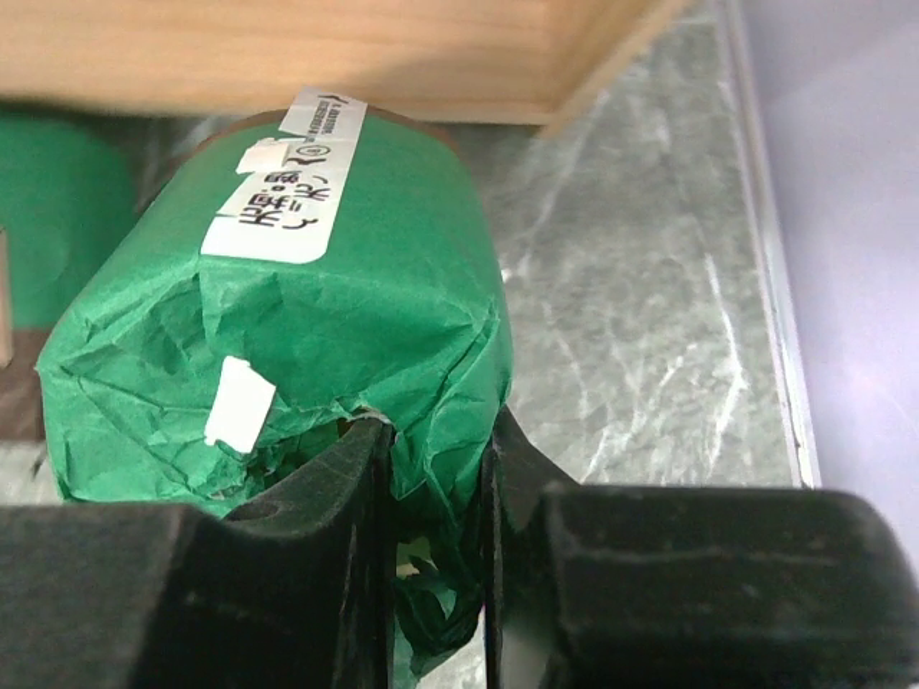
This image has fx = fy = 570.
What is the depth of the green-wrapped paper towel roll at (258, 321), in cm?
11.5
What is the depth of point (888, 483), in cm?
40.9
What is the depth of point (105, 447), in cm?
11.3
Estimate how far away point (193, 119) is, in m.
0.342
